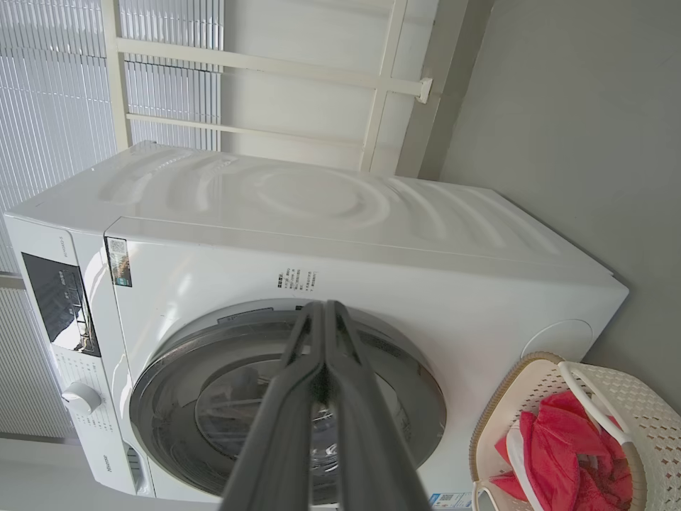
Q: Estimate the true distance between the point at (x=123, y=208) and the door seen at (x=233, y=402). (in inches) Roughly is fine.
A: around 13 inches
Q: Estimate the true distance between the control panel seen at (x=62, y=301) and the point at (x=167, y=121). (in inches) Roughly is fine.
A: around 36 inches
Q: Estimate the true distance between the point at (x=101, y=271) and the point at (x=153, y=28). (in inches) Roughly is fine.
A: around 40 inches
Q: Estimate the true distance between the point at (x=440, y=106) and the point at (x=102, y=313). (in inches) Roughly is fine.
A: around 40 inches
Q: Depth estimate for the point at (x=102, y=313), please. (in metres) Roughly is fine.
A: around 0.44 metres
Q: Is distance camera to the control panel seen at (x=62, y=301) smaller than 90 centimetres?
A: yes
